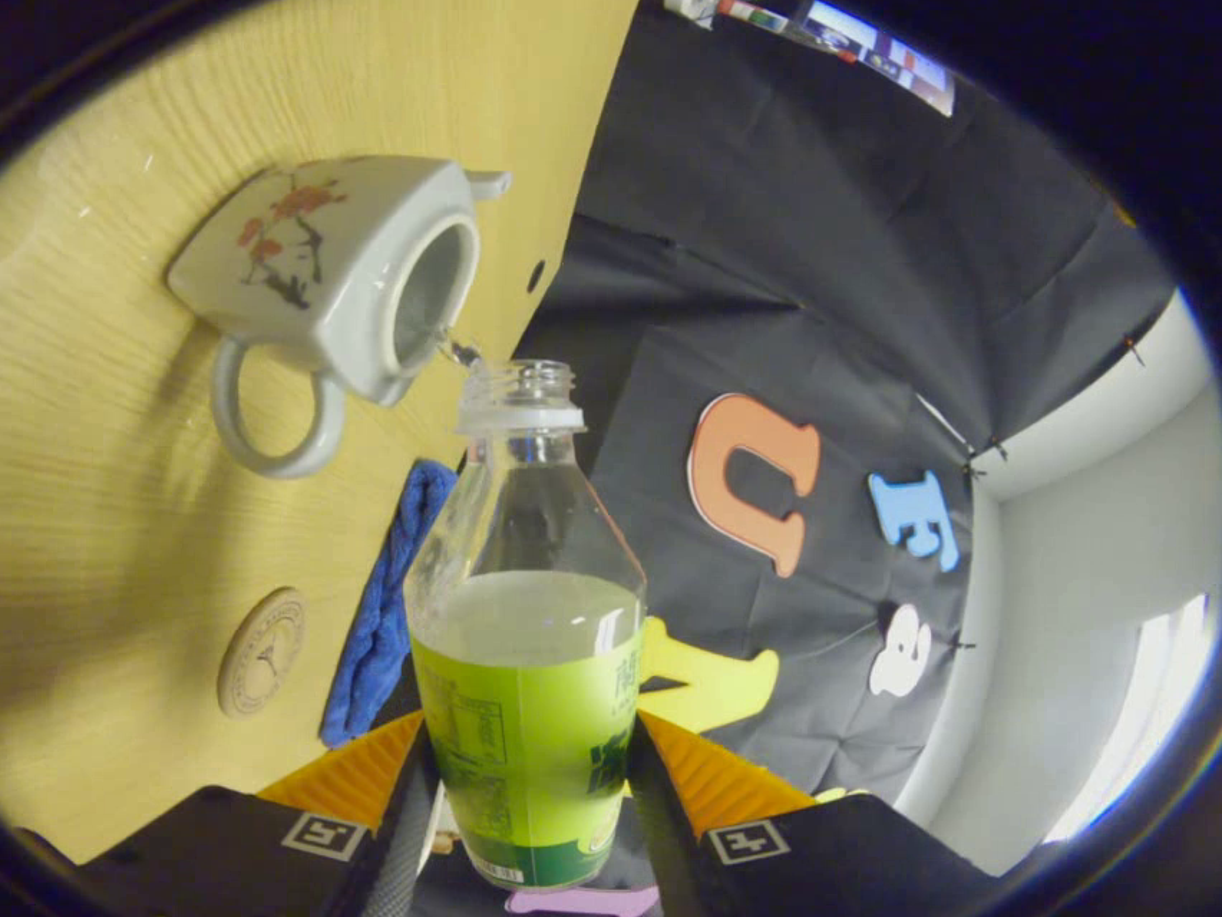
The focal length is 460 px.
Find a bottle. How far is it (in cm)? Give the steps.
Location: (522, 580)
Edges: (409, 624), (641, 624)
Size in pixels = 641 - 409 = 232 px
Real size ~ 5.3 cm
Depth = focal length * real size / size in pixels = 460 * 5.3 / 232 = 10.5 cm
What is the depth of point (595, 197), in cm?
74.9
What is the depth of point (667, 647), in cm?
67.9
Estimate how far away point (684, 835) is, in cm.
6.8
